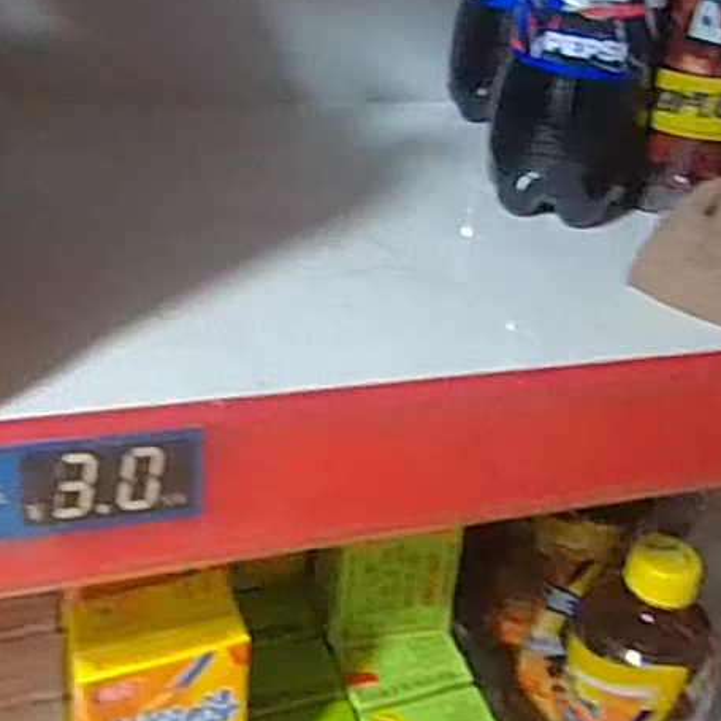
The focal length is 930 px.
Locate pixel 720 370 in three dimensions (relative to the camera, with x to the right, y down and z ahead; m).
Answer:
(0.110, 0.002, 0.284)

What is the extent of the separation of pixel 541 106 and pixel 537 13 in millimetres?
40

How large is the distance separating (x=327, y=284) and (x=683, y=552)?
0.703 ft

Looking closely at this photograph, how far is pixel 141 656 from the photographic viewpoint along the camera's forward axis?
36.4cm

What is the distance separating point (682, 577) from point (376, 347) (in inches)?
8.50

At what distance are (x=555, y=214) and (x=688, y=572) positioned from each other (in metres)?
0.170

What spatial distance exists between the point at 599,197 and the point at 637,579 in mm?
172

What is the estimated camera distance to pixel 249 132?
44.7 centimetres

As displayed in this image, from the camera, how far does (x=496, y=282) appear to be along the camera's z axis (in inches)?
13.13

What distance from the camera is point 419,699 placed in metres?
0.486

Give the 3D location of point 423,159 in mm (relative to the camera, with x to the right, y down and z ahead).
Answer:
(31, -99, 441)

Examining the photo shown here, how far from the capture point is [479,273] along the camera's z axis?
0.340 m

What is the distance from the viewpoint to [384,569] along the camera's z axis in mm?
492

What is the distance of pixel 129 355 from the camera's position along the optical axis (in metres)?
0.275

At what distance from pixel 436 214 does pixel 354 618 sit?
229mm

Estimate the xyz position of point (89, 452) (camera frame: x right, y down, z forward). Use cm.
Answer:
(-6.2, 2.0, 22.0)

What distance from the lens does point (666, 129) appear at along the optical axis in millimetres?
382

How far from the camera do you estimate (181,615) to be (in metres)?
0.382
